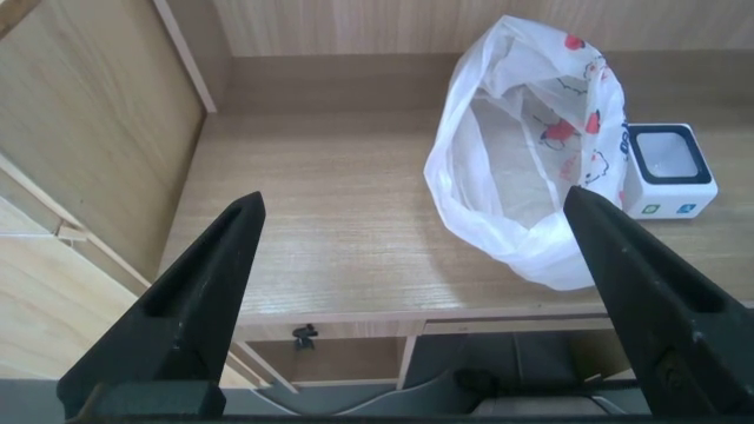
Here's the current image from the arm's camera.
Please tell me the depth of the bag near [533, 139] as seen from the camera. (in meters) 0.57 meters
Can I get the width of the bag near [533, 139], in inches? 8 inches
